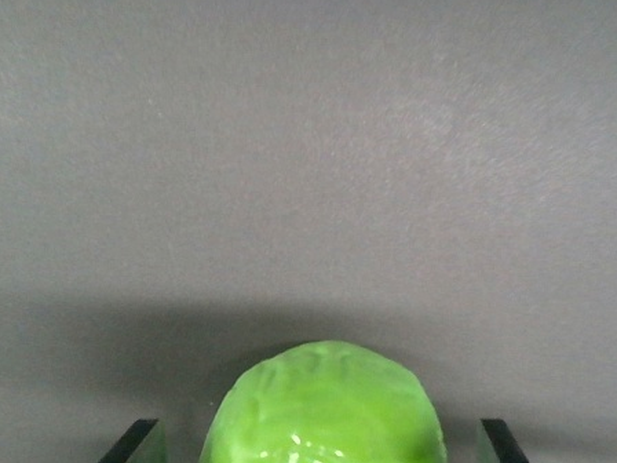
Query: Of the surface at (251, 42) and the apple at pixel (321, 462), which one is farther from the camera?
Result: The surface at (251, 42).
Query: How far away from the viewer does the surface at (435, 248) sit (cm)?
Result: 17.5 cm.
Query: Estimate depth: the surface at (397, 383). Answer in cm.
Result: 13.1 cm.
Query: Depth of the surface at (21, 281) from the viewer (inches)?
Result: 7.4 in.
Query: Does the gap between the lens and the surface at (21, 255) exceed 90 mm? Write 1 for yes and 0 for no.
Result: 1
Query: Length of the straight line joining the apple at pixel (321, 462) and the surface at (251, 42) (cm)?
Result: 13.3 cm.
